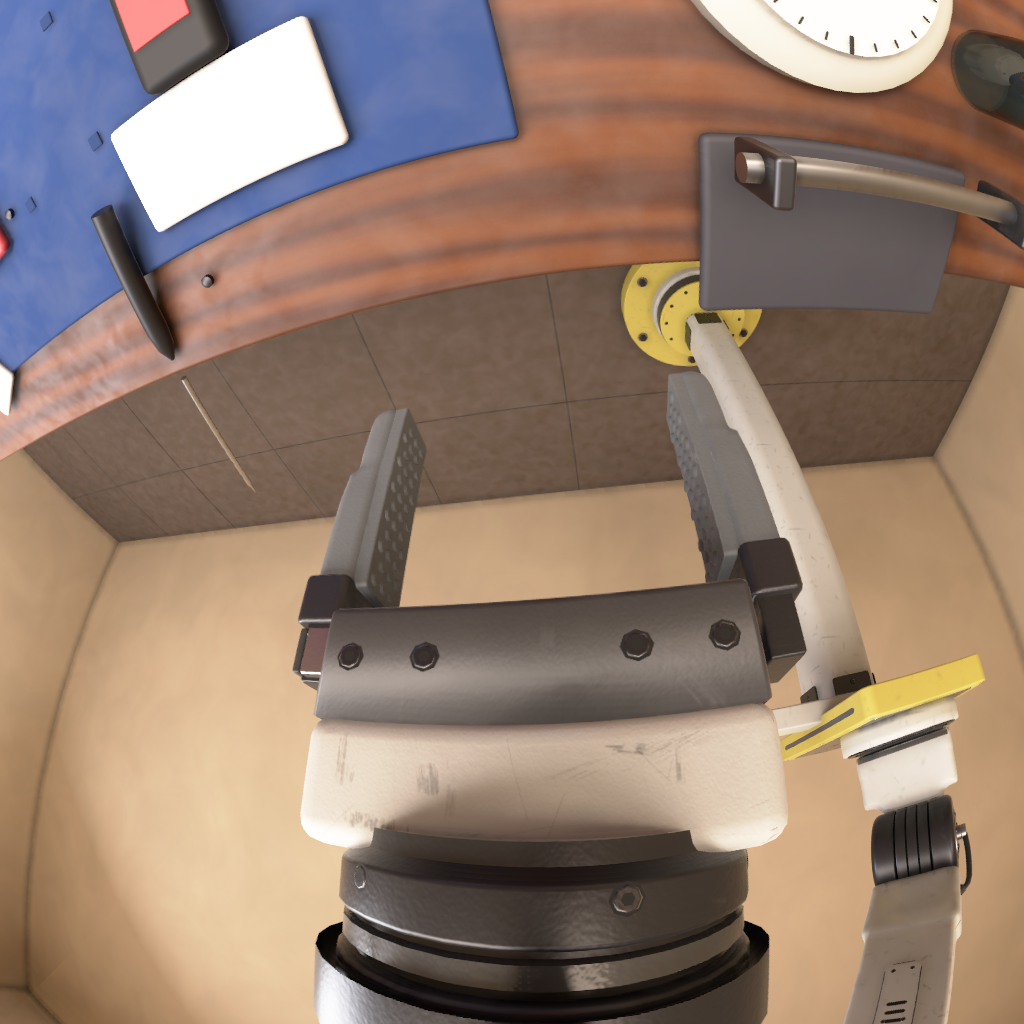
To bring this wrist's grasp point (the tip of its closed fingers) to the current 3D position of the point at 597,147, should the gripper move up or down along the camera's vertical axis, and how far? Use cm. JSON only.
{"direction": "up", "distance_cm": 18.8}

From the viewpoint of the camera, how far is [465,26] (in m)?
0.16

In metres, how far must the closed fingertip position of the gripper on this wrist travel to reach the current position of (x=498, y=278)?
0.22

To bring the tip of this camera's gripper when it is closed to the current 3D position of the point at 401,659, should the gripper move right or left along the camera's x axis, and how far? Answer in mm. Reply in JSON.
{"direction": "left", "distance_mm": 24}

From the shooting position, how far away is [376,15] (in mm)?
150

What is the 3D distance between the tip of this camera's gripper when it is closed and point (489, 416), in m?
1.30

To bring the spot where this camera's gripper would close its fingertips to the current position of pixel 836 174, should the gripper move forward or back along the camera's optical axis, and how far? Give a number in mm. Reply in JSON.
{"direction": "forward", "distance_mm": 26}

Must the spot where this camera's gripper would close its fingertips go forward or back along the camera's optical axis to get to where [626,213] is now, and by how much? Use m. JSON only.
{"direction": "forward", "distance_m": 0.131}

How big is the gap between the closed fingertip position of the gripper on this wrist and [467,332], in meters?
1.13

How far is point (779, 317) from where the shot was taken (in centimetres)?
106.4

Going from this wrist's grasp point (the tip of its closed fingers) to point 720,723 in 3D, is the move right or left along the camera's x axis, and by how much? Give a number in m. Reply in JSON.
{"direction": "right", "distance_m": 0.020}

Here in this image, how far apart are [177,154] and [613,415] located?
1.30 m

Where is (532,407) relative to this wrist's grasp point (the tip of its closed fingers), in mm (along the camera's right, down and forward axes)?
(52, -275, 1240)

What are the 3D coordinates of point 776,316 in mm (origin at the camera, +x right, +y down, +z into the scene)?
(699, -516, 1063)

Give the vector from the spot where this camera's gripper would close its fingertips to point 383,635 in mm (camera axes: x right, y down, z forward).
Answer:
(-28, 47, -54)

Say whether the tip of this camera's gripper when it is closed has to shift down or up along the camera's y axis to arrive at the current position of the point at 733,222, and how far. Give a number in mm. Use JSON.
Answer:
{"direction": "up", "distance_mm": 156}

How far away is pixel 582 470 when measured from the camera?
1578 millimetres

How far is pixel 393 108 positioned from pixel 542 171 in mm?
97

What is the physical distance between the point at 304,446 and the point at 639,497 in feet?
3.76

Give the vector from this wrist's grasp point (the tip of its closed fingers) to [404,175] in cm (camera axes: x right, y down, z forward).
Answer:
(-7.4, -18.0, 11.3)
